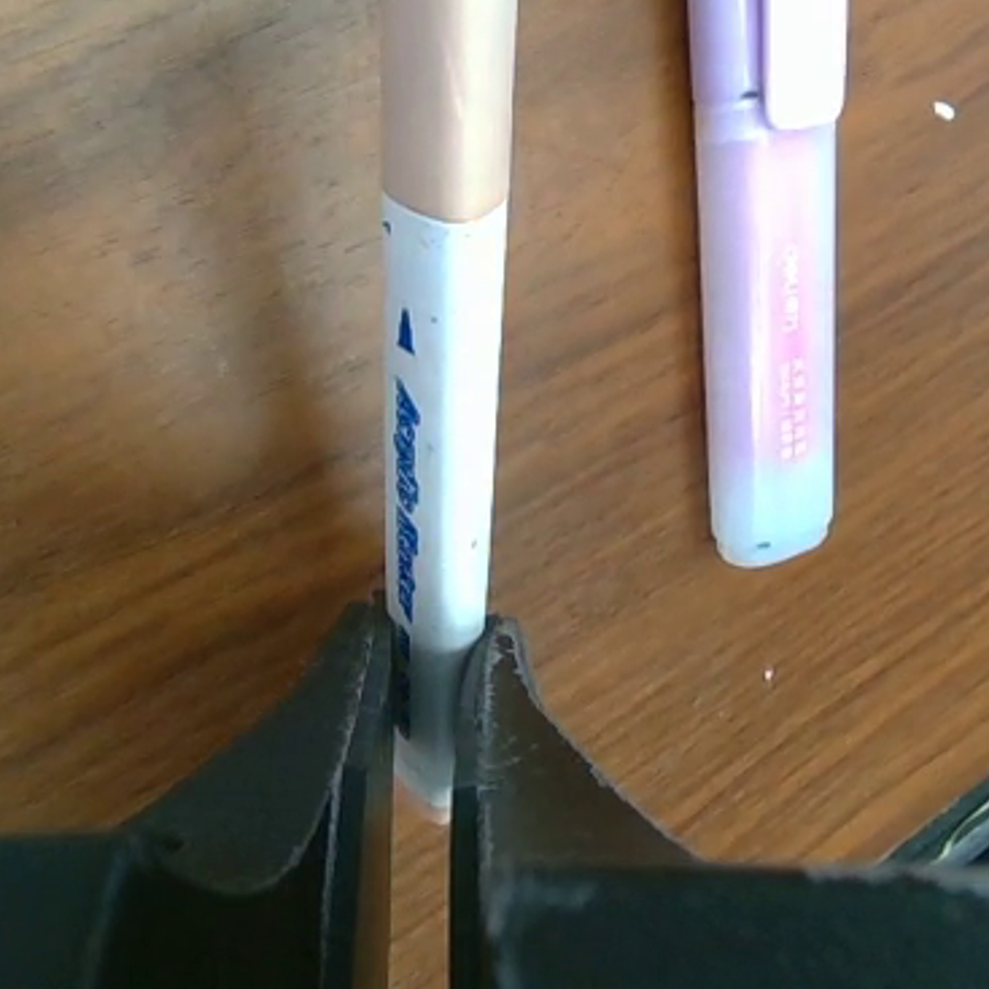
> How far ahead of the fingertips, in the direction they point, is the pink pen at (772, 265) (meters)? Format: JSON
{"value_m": 0.051}
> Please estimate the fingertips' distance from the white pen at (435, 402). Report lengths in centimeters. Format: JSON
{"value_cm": 5.0}
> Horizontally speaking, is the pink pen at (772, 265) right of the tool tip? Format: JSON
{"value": true}
